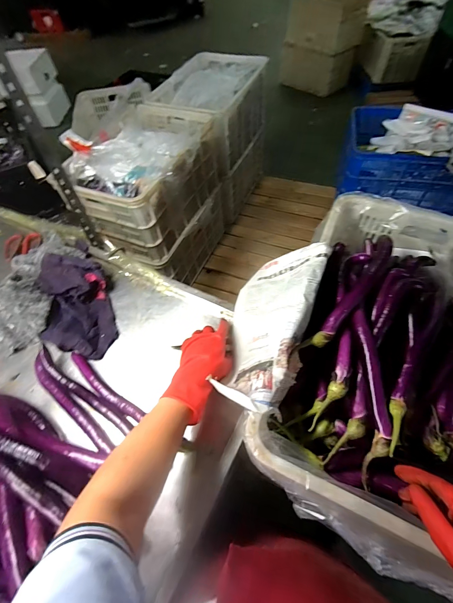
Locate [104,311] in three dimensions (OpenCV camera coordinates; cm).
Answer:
(-27.1, 2.3, 64.7)

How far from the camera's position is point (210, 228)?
59.21 inches

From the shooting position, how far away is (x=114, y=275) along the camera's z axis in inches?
27.87

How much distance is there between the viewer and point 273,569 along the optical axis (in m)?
0.210

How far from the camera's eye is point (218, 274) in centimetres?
155.1

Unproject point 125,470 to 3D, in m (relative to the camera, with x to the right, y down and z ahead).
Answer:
(-0.116, 0.193, 0.334)

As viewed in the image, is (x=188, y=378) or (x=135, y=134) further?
(x=135, y=134)

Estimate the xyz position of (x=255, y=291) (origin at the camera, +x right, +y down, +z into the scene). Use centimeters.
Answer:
(6.2, -2.2, 62.1)

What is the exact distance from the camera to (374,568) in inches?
14.90

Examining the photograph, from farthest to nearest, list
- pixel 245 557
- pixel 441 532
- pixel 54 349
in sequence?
pixel 54 349, pixel 441 532, pixel 245 557

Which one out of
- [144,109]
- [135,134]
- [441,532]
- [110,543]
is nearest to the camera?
[110,543]

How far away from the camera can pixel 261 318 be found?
54.7 cm

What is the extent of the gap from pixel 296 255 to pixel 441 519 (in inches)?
18.11

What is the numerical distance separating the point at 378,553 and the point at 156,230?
3.371 feet

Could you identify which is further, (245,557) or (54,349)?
(54,349)

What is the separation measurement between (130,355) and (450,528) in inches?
21.66

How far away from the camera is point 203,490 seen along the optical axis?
48.0cm

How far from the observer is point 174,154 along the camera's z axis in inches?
41.49

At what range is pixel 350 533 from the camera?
0.395 metres

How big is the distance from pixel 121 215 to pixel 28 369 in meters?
0.647

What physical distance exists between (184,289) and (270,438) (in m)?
0.363

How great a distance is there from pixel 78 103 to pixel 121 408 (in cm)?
172.9

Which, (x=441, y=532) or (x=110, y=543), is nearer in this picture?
(x=110, y=543)
